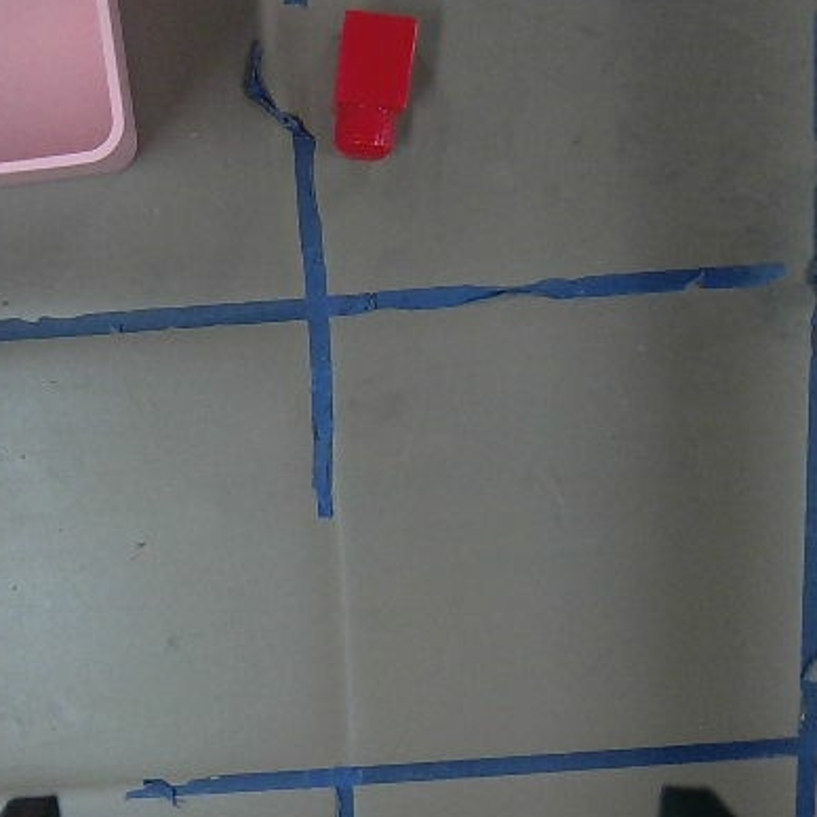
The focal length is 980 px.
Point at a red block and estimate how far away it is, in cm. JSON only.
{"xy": [371, 81], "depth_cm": 41.4}
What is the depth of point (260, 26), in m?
0.440
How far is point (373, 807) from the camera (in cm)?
50.9
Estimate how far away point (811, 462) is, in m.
0.476
